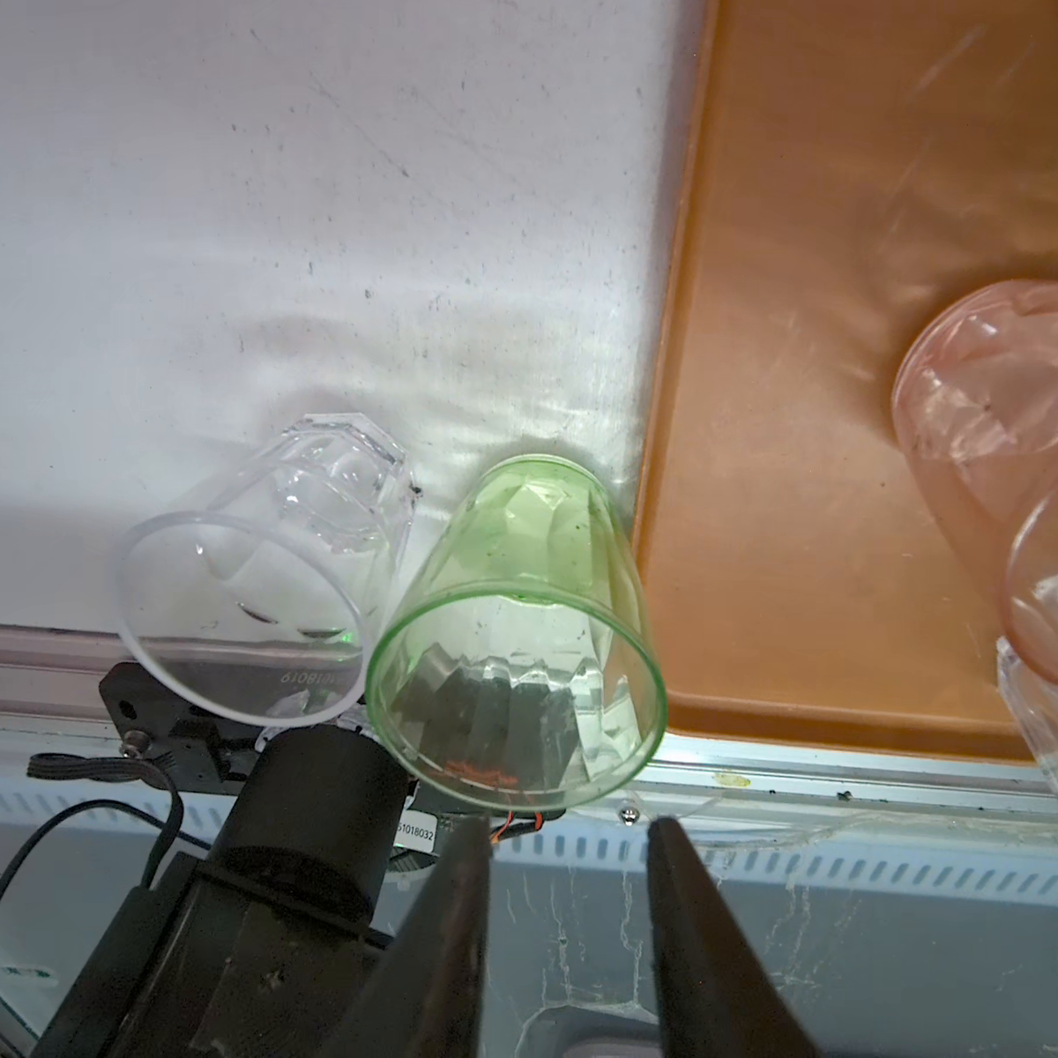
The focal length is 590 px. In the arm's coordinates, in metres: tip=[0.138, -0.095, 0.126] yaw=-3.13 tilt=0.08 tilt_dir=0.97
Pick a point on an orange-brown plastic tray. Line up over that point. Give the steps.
Orange-brown plastic tray: at (929, 148)
Going straight down, the gripper lands at: (575, 489)
Error right in the picture ≈ 0.086 m
Error up in the picture ≈ 0.092 m
Picture right, in the arm's axes = (cos(yaw), sin(yaw)) = (cos(-3.13), sin(-3.13)) = (-1.000, -0.012)
Picture up, in the arm's axes = (-sin(yaw), cos(yaw)) = (0.012, -1.000)
Move = error right * picture right + error up * picture up = 0.086 * (-1.000, -0.012) + 0.092 * (0.012, -1.000) = (-0.085, -0.093) m
Goal = tip + move = (0.138, -0.095) + (-0.085, -0.093) = (0.053, -0.188) m
Length of the move = sqrt((-0.085)^2 + (-0.093)^2) = 0.126 m
Lined up to begin with (within 0.02 m)? 0.126 >= 0.02, so no
